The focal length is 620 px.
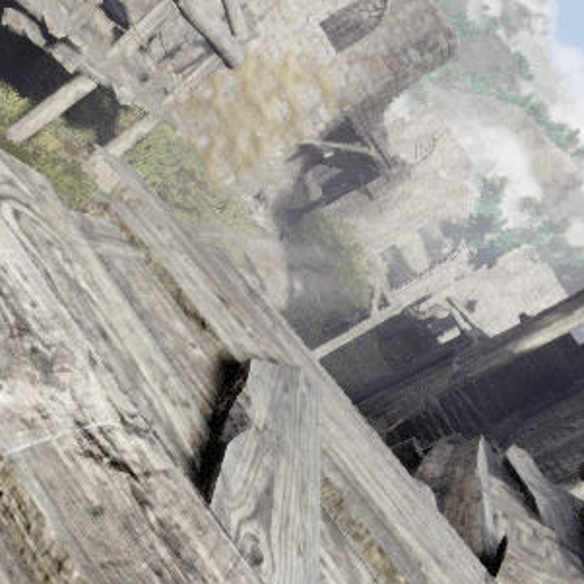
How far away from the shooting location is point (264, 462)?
218cm

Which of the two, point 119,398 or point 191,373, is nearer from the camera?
point 119,398

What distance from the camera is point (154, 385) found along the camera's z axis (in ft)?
6.94

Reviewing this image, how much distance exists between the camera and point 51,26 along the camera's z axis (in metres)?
10.7

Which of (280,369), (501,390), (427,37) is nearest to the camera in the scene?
(280,369)

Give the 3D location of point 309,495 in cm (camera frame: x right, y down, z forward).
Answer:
(7, 71, 235)

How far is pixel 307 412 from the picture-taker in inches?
116

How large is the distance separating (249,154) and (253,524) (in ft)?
77.9

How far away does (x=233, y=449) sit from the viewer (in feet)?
6.72

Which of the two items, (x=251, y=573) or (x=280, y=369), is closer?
(x=251, y=573)

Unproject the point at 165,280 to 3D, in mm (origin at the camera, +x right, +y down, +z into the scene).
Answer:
(-574, -72, 2914)

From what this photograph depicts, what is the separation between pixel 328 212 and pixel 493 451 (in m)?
36.0

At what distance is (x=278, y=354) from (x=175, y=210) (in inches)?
663

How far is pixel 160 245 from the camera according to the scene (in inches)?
125

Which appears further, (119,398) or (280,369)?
(280,369)

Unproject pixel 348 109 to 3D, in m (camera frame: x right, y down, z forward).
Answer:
(2.28, -7.34, 23.89)

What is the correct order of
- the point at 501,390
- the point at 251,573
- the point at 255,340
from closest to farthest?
1. the point at 251,573
2. the point at 255,340
3. the point at 501,390

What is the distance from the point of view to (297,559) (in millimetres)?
1969

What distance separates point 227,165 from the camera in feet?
81.8

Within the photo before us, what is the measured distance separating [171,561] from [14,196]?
1329mm

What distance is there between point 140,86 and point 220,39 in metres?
2.15

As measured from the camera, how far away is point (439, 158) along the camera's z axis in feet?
152

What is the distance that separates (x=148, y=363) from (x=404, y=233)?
153 ft
